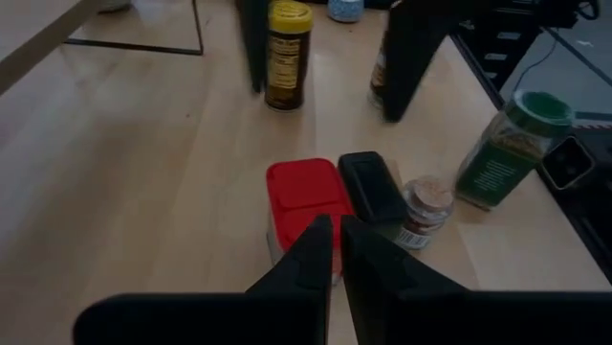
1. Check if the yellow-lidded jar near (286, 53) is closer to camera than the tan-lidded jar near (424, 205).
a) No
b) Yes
a) No
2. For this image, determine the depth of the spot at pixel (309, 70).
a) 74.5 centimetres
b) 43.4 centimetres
b) 43.4 centimetres
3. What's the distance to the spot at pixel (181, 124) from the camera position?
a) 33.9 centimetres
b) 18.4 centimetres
a) 33.9 centimetres
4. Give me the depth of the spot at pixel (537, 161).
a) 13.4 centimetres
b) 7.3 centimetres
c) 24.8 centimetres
c) 24.8 centimetres
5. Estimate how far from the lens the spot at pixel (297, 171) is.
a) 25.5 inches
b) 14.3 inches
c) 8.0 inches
c) 8.0 inches
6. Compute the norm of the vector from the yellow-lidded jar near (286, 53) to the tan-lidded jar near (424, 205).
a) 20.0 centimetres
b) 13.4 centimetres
a) 20.0 centimetres
